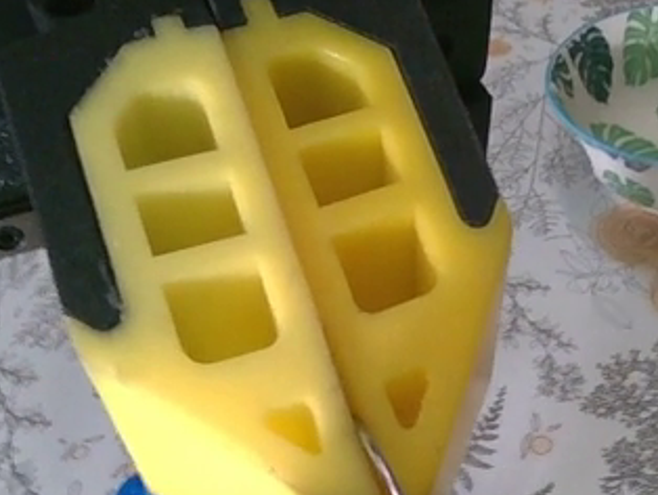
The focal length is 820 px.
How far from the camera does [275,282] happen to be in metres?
0.089

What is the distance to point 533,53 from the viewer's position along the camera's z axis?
1.507ft

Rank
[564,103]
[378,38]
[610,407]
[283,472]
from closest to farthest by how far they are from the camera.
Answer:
[283,472] < [378,38] < [610,407] < [564,103]

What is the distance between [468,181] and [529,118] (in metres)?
0.336

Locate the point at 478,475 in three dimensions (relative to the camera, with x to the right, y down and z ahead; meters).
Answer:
(0.050, 0.076, 0.268)

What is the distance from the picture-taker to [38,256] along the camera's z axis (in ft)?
1.312

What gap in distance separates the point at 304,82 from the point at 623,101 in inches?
12.15

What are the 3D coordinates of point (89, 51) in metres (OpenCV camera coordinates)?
(-0.028, -0.023, 0.100)

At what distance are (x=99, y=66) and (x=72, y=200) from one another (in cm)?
1.7

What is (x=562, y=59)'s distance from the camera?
0.352 m

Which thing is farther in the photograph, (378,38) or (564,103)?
(564,103)

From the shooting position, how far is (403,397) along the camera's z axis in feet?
0.288

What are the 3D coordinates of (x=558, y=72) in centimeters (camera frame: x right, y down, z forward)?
(9.8, -7.5, 34.7)

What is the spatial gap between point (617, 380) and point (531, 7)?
289 millimetres

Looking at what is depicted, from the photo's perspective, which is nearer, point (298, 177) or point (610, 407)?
point (298, 177)

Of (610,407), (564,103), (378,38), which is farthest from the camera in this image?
(564,103)

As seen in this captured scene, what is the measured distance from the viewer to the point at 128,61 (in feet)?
0.324

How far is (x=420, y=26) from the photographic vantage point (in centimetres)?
10.3

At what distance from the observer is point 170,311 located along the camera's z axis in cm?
8.8

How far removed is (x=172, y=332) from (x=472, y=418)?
3.6 centimetres

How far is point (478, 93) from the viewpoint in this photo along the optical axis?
152 mm

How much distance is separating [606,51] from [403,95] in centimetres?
30.0

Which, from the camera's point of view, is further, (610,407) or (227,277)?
(610,407)
